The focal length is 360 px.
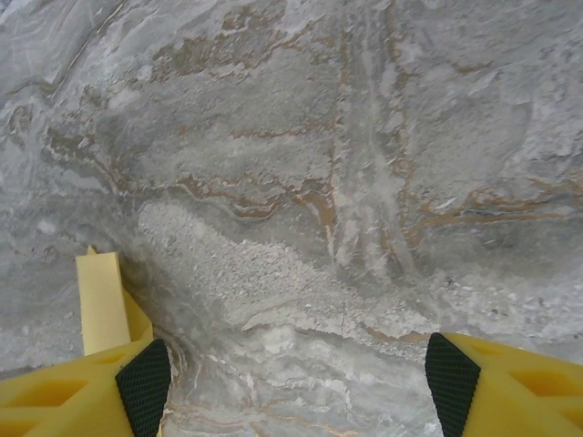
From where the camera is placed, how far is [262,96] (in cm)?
22.5

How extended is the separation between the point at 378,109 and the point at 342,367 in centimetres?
14.3

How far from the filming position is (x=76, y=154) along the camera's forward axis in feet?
1.06

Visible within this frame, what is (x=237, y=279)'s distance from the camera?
23.4cm

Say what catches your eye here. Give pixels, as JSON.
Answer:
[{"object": "pale yellow strip", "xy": [100, 304]}]

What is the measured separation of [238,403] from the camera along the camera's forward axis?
0.23 m

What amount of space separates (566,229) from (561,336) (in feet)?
0.15

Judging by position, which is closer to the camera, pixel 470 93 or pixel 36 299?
pixel 470 93

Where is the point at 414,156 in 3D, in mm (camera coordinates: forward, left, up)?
(180, -62, 32)

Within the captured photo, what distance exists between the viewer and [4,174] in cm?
38.8

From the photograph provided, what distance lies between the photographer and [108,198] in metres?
0.30

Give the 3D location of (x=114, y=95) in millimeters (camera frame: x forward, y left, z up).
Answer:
(296, 150, 104)

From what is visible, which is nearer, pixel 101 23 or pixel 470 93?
pixel 470 93

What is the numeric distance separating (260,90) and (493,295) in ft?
0.57

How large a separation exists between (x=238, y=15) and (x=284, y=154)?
102mm

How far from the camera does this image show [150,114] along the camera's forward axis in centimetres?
27.5

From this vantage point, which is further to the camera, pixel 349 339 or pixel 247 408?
pixel 247 408

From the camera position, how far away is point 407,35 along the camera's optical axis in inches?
7.16
